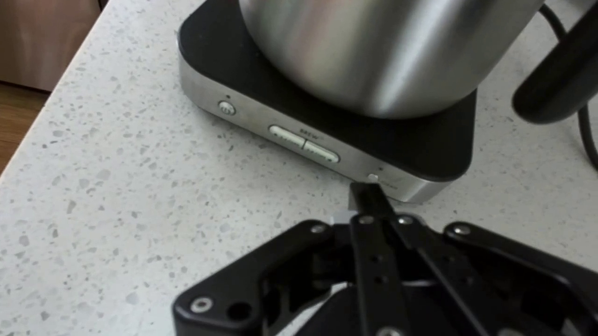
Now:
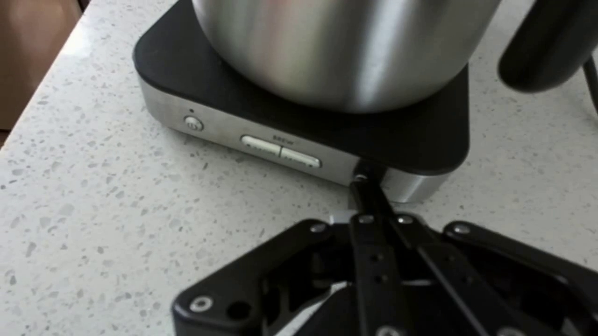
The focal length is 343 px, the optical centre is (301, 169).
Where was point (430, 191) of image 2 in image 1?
[430, 195]
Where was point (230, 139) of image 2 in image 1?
[258, 127]
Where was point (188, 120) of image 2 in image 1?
[222, 105]
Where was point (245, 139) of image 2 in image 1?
[273, 128]
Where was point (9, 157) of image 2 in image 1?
[50, 119]
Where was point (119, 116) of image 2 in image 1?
[152, 91]
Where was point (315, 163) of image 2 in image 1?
[334, 158]
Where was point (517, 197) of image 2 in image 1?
[504, 208]
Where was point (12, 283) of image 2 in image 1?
[54, 235]
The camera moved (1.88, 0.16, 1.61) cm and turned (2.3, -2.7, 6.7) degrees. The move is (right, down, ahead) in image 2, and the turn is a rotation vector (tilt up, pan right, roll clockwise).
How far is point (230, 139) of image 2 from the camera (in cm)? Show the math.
In image 1: (258, 127)
Lens distortion: small
Corrected for the turn = (258, 127) rotated by (-2.3, 2.7, -6.7) degrees = (271, 145)
Parallax in x = 271 - 230 = 41 px
Pixels from centre = 271 - 301 = -30 px
Depth = (focal length * move right - pixels from centre * move ahead) / parallax = (343 * 1.88 - (-30) * 1.61) / 41 = (644.84 - (-48.3)) / 41 = 693.14 / 41 = 16.9 cm
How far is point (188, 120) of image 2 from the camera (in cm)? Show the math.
In image 1: (222, 105)
Lens distortion: small
Corrected for the turn = (222, 105) rotated by (-2.3, 2.7, -6.7) degrees = (233, 128)
Parallax in x = 233 - 188 = 45 px
Pixels from centre = 233 - 301 = -68 px
Depth = (focal length * move right - pixels from centre * move ahead) / parallax = (343 * 1.88 - (-68) * 1.61) / 45 = (644.84 - (-109.48)) / 45 = 754.32 / 45 = 16.8 cm
